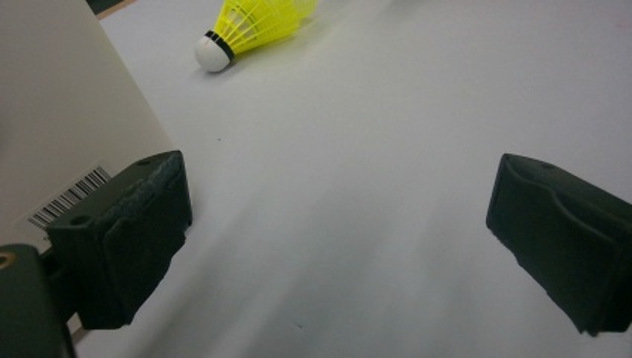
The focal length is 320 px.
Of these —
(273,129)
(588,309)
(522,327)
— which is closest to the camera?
(588,309)

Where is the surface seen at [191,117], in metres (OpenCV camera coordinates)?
(-0.086, -0.043, 0.223)

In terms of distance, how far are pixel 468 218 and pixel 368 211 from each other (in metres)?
0.04

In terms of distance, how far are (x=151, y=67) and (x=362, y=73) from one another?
0.18 metres

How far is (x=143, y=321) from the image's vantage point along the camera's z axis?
132 mm

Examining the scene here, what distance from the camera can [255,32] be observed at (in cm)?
25.0

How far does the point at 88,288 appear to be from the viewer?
0.06m

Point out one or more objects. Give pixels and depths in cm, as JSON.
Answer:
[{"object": "cream bin wall", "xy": [67, 105], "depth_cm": 9.5}, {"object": "yellow shuttlecock", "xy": [249, 26], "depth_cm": 24.7}]

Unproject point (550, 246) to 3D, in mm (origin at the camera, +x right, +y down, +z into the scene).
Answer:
(51, 15, 69)

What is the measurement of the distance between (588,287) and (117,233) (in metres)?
0.09

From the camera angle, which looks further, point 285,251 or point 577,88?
point 577,88

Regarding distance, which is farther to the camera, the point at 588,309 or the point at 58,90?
the point at 58,90

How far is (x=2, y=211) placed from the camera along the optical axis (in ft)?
0.28

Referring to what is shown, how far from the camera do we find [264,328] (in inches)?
4.84

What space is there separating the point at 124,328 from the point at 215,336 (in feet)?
0.13

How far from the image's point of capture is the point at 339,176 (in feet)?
0.55

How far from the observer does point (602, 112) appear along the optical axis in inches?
6.62

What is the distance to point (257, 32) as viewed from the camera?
250 millimetres
